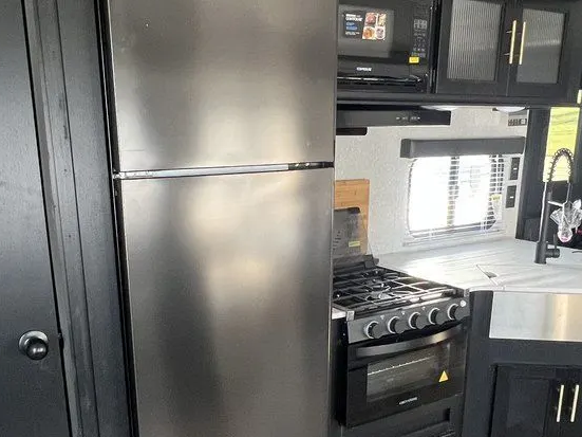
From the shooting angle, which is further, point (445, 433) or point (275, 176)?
point (445, 433)

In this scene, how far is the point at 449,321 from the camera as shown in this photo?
2269 millimetres

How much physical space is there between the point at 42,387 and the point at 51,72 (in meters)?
0.82

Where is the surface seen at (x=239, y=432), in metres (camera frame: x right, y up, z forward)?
(-0.16, -0.67, 1.71)

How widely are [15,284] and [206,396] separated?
0.62 m

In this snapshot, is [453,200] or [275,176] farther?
[453,200]

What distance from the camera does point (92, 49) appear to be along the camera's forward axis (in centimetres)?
147

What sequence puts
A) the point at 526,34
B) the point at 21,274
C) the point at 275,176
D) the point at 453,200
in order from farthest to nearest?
the point at 453,200 > the point at 526,34 > the point at 275,176 > the point at 21,274

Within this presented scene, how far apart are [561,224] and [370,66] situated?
4.92 ft

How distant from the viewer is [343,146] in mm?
2675

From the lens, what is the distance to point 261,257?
169 centimetres

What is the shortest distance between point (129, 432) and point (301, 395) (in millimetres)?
564

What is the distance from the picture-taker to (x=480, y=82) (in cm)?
248

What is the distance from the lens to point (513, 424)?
2438 millimetres

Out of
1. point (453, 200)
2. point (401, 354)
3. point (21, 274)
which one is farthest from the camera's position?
point (453, 200)

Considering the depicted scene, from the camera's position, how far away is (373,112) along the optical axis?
2.23 m

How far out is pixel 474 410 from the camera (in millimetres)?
2443

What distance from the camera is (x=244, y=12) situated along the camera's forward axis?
1586mm

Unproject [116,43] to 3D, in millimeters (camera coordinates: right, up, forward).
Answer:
(-422, 414, 1421)

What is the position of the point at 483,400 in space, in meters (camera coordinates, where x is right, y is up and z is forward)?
(0.83, -0.79, 2.44)

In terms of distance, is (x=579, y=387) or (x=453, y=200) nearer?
(x=579, y=387)

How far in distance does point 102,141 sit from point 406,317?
4.07ft

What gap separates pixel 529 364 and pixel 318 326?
1.10m
